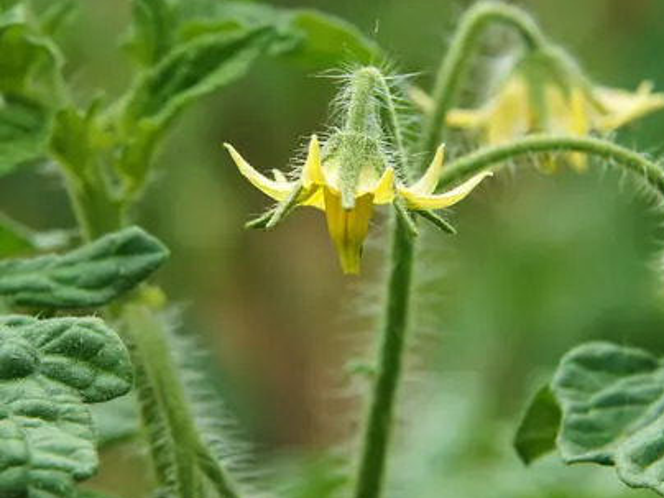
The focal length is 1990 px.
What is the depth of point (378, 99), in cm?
17.0
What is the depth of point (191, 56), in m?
0.18
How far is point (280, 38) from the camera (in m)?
0.19
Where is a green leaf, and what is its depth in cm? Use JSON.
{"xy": [240, 15], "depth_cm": 20.1}
